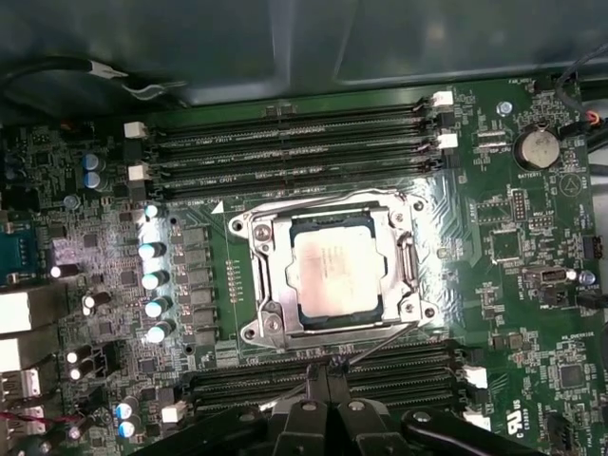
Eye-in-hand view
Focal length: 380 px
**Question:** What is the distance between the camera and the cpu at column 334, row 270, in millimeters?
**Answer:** Approximately 189mm

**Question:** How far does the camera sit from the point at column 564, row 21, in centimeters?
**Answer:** Approximately 15.0cm

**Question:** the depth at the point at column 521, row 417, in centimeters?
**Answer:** Approximately 20.1cm

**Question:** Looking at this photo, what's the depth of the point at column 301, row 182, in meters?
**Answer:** Approximately 0.192m

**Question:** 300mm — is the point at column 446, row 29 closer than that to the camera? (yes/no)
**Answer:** Yes

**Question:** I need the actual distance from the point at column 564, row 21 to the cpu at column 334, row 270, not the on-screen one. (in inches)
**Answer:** Approximately 5.6in

